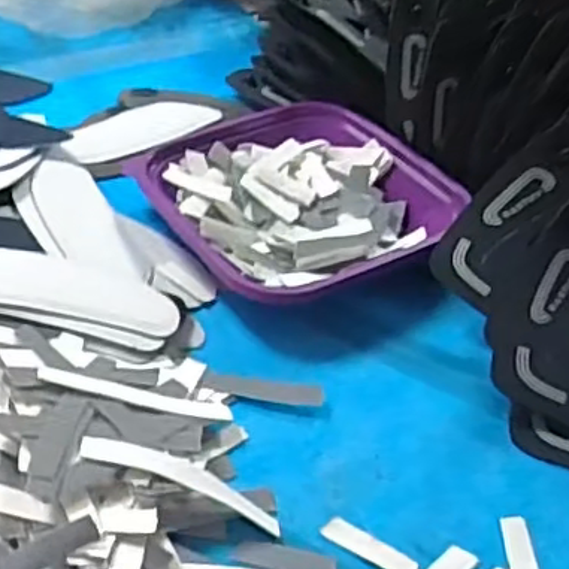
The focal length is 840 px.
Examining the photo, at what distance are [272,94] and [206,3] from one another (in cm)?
18.8

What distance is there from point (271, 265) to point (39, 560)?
0.251 m

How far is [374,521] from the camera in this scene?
0.423 m

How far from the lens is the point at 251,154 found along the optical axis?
0.593 meters

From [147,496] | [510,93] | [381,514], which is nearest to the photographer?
[147,496]

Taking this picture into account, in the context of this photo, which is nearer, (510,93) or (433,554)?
(433,554)

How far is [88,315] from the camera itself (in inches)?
18.83

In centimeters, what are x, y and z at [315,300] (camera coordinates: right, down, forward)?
(1.7, 1.0, 51.0)

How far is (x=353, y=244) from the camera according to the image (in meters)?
0.536

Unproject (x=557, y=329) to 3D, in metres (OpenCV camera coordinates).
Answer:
(0.143, 0.024, 0.481)

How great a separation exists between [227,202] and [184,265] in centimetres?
5.3

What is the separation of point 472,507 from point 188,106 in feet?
1.266

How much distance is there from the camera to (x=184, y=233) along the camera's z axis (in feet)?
1.734

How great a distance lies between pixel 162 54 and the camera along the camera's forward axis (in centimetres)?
75.4

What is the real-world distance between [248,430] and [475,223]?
0.185 meters

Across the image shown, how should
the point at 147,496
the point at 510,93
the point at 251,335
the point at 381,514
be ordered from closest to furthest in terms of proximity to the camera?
the point at 147,496, the point at 381,514, the point at 251,335, the point at 510,93

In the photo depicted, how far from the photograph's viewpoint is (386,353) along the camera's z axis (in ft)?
1.677

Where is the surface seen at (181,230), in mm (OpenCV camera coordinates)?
(-66, -34, 531)

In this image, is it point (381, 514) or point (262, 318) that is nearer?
point (381, 514)

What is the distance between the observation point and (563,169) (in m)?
0.528

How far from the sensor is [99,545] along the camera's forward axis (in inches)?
14.21

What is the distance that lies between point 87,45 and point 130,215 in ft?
0.862
